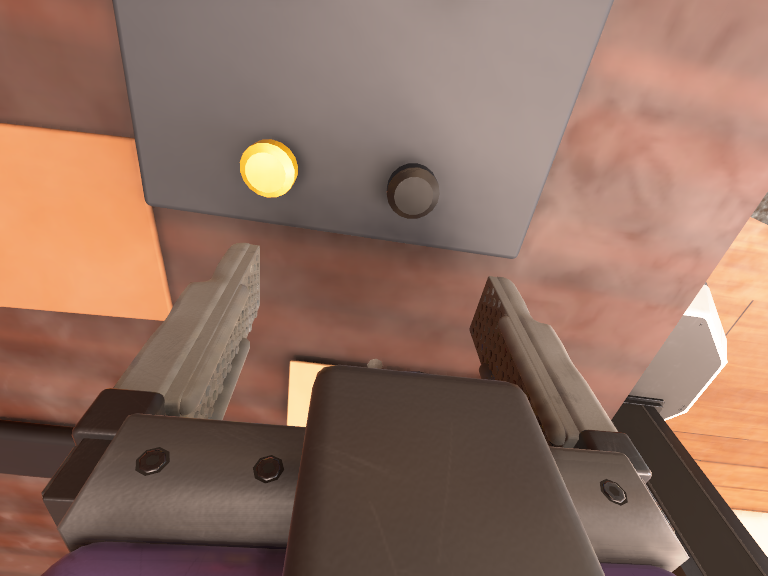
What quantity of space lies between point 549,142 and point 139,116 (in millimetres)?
170

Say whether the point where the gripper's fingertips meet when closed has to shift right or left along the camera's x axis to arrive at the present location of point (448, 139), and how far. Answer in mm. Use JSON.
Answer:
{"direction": "right", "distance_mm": 32}

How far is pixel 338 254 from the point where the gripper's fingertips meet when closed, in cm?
5.3

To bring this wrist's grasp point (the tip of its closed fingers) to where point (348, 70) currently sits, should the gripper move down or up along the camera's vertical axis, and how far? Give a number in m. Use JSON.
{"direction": "up", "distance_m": 0.085}

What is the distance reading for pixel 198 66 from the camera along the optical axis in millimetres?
151

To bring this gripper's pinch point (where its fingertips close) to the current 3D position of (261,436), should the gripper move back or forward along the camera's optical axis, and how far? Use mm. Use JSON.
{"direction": "back", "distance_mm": 90}

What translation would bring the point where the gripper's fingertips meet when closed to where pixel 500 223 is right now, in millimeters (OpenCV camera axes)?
(59, -31, 26)

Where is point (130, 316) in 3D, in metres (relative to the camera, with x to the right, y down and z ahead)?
(-0.142, 0.016, 0.220)

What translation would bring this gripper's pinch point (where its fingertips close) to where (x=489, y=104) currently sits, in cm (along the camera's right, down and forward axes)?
(4.7, -7.5, 0.0)

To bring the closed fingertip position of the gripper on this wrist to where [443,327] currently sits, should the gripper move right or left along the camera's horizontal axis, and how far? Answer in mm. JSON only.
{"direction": "right", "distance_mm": 39}

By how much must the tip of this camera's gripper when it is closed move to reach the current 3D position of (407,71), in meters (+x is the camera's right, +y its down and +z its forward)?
(0.014, -0.085, -0.006)

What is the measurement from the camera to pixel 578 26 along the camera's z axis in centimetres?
14.4

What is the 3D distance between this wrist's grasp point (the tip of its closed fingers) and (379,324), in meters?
0.073

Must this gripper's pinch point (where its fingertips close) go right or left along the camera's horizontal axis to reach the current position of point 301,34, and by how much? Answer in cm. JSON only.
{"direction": "left", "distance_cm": 2.6}

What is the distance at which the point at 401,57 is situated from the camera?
0.491 feet

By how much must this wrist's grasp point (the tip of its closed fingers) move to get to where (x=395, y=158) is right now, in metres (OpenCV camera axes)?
(0.010, -0.057, 0.011)

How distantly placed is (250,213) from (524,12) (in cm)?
13.7

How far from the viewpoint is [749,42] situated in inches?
6.12

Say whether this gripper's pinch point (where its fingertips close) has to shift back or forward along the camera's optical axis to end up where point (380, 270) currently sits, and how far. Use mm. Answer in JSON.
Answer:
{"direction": "forward", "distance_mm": 51}

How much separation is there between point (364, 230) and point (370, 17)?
84 millimetres
